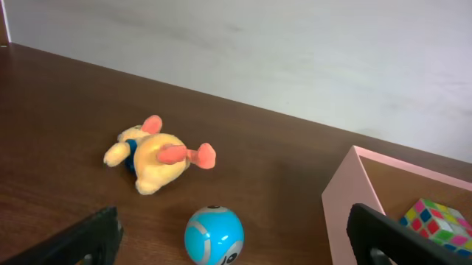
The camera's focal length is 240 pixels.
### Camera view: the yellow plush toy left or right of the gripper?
Left

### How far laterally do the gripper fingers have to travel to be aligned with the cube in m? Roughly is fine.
Right 0.26 m

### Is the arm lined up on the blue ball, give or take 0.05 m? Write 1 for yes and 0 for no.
0

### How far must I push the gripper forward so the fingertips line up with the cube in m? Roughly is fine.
0.16 m

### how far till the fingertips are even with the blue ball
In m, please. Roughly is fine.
0.08 m

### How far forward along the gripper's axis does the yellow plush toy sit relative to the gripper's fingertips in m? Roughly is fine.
0.17 m

